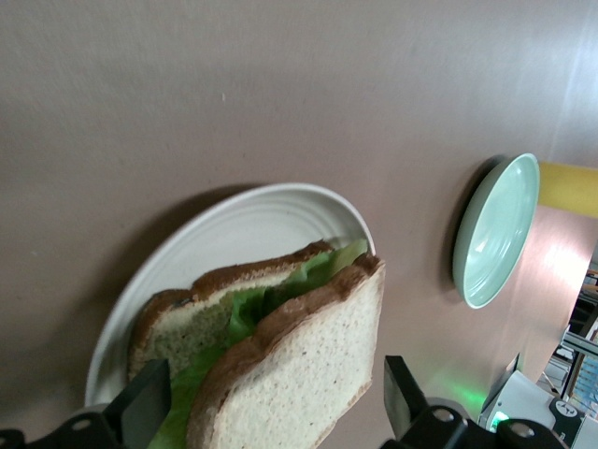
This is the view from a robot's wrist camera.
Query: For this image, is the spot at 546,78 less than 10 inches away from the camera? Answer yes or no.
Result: No.
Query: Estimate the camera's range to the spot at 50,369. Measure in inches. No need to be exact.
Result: Approximately 6 inches.
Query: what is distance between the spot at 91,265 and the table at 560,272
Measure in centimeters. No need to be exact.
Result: Approximately 108 centimeters.
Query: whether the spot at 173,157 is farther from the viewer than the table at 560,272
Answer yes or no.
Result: No.
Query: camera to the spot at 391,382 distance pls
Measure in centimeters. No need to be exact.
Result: Approximately 14 centimeters.
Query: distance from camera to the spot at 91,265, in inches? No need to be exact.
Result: Approximately 6 inches.
